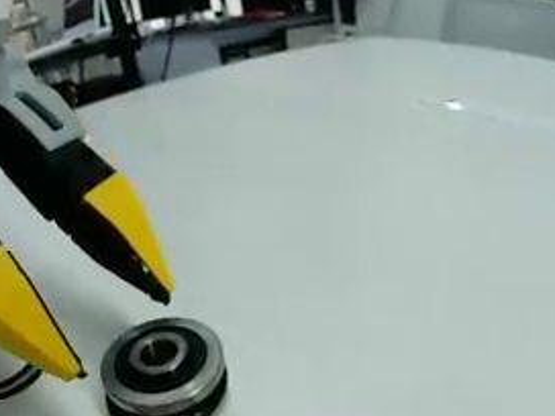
What's the length of the vector from the wheel at pixel x=162, y=378 to point x=325, y=260?
a. 7.0cm
b. 10.9cm
Answer: b
Find the distance between point x=409, y=68 and point x=384, y=260.
a. 54.2cm
b. 6.3cm
c. 26.5cm
d. 13.0cm
Answer: a
Point x=127, y=317 to point x=413, y=123, how far?
a. 12.6cm
b. 7.9cm
c. 32.2cm
d. 20.1cm
Answer: c
